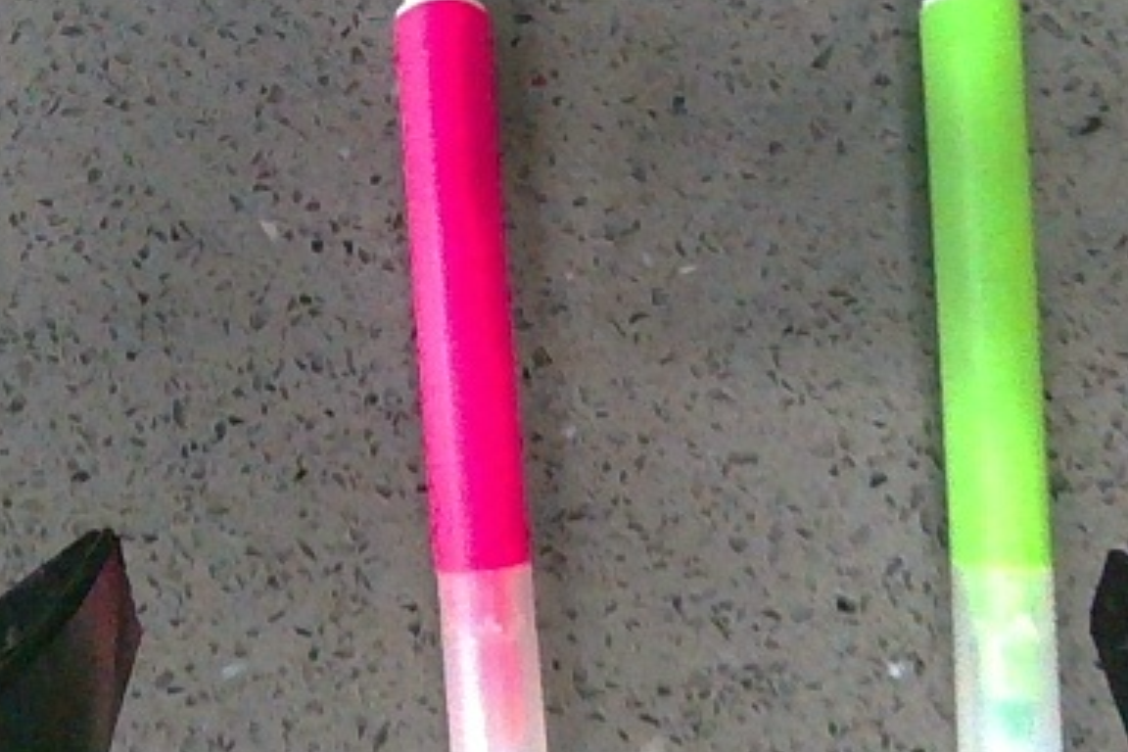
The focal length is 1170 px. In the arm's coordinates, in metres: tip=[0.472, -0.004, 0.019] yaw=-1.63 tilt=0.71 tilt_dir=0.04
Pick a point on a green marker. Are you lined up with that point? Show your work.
Green marker: at (979, 218)
Spot straight below the gripper: (594, 549)
Gap right in the image ≈ 0.058 m
Gap up in the image ≈ 0.051 m
Image right, in the arm's axes = (cos(yaw), sin(yaw)) = (cos(-1.63), sin(-1.63)) = (-0.059, -0.998)
Image up, in the arm's axes = (-sin(yaw), cos(yaw)) = (0.998, -0.059)
Move = gap right × image right + gap up × image up = 0.058 × (-0.059, -0.998) + 0.051 × (0.998, -0.059) = (0.047, -0.061) m
New position = tip + move = (0.472, -0.004) + (0.047, -0.061) = (0.519, -0.065) m
Length of the move = √(0.047² + (-0.061)²) = 0.077 m
Lined up (within 0.02 m)? 0.077 ≥ 0.02, so no
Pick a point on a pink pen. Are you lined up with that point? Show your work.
Pink pen: at (445, 30)
Spot straight below the gripper: (594, 549)
Gap right in the image ≈ -0.024 m
Gap up in the image ≈ 0.081 m
Image right, in the arm's axes = (cos(yaw), sin(yaw)) = (cos(-1.63), sin(-1.63)) = (-0.059, -0.998)
Image up, in the arm's axes = (-sin(yaw), cos(yaw)) = (0.998, -0.059)
Move = gap right × image right + gap up × image up = -0.024 × (-0.059, -0.998) + 0.081 × (0.998, -0.059) = (0.082, 0.019) m
New position = tip + move = (0.472, -0.004) + (0.082, 0.019) = (0.554, 0.015) m
Length of the move = √(0.082² + 0.019²) = 0.084 m
Lined up (within 0.02 m)? 0.084 ≥ 0.02, so no
